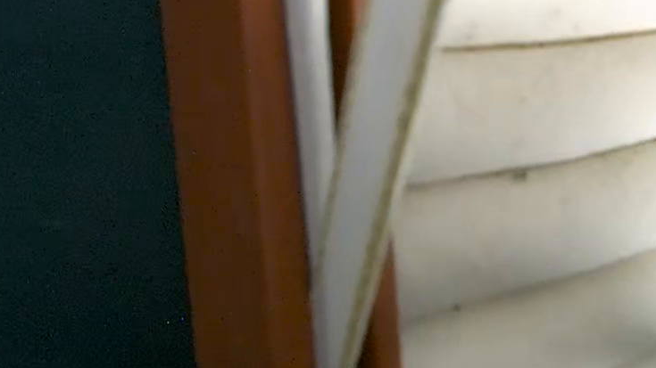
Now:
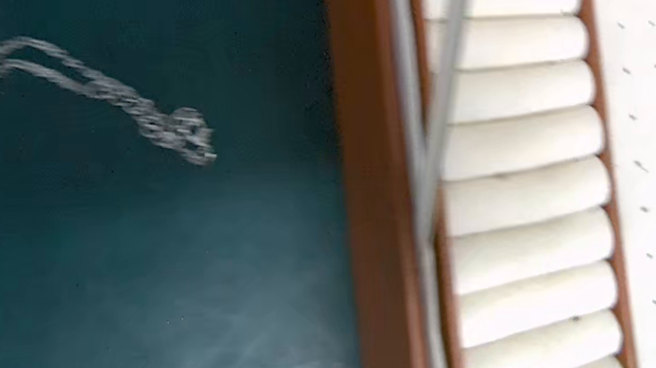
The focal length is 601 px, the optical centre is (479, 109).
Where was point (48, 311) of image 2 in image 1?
out of view
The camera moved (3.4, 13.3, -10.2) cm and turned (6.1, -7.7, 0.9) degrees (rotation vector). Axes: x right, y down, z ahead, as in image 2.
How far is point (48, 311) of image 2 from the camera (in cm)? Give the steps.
Same point in image 1: out of view, so can't triangulate
Depth ≈ 17.4 cm
